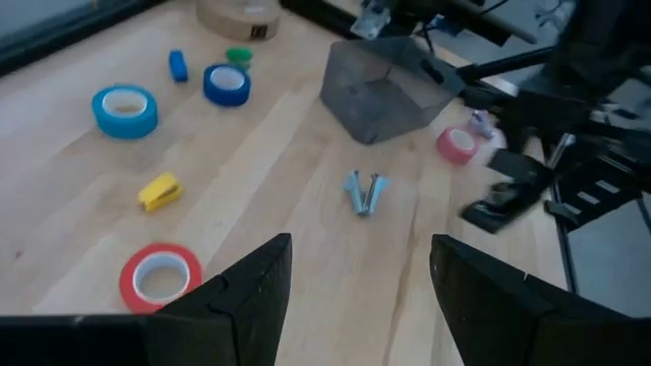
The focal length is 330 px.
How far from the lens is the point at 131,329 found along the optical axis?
3.6cm

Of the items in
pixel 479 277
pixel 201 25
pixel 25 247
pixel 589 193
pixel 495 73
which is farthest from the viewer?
pixel 589 193

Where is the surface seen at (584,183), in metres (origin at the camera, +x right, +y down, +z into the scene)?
(0.543, -0.007, 0.690)

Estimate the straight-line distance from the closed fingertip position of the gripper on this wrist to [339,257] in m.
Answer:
0.254

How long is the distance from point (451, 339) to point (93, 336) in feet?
1.216

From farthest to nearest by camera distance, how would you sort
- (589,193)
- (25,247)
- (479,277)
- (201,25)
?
(589,193), (201,25), (25,247), (479,277)

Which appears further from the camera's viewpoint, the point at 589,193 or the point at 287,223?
the point at 589,193

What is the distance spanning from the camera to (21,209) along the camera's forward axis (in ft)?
0.937

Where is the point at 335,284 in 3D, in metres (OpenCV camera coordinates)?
(0.007, 0.100, 0.337)

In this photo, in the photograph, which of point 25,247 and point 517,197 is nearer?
point 25,247

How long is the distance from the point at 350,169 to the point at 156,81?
0.278 metres

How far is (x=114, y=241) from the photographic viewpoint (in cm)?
29.4

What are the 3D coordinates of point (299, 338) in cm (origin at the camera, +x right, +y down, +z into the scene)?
(-2.6, 13.6, 29.5)

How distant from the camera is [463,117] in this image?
2.025 ft

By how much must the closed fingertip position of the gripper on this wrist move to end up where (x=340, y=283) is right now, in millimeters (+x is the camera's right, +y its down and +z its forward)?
(2, 81, 230)

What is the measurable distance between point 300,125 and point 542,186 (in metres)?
0.303

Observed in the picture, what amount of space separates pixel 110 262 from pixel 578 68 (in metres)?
0.448

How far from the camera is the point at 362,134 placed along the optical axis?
1.536 ft

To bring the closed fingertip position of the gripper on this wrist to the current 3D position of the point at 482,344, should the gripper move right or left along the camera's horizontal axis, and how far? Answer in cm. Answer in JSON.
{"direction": "right", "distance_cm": 2.6}

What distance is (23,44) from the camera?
37.6cm

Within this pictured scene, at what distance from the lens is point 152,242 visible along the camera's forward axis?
0.998 ft

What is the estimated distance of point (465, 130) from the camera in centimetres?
59.1

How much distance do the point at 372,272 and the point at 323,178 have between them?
0.131 metres

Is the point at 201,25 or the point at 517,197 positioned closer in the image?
the point at 517,197

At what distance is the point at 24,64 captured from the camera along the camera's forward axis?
1.228 ft

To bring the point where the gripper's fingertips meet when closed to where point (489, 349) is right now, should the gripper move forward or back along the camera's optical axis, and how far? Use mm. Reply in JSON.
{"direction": "back", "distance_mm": 36}

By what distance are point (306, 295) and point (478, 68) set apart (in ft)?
1.743
